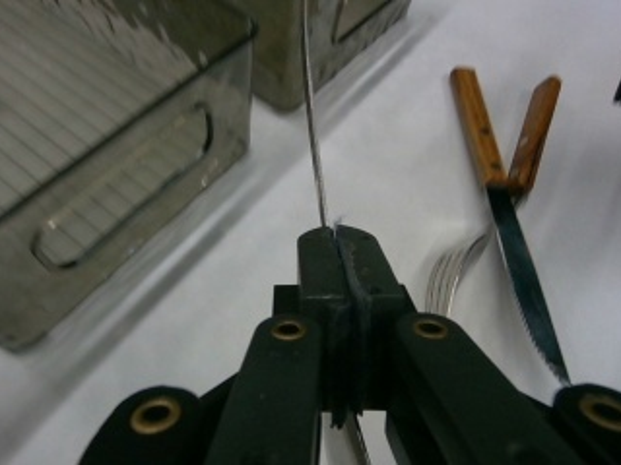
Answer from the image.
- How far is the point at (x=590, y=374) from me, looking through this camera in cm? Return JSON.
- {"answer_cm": 20}
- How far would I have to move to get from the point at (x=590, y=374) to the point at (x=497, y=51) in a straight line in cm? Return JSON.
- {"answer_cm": 23}
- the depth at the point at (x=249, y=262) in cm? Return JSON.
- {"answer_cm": 20}
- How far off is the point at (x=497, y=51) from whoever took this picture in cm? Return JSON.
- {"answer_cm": 31}
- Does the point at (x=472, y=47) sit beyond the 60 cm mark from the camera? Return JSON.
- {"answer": false}
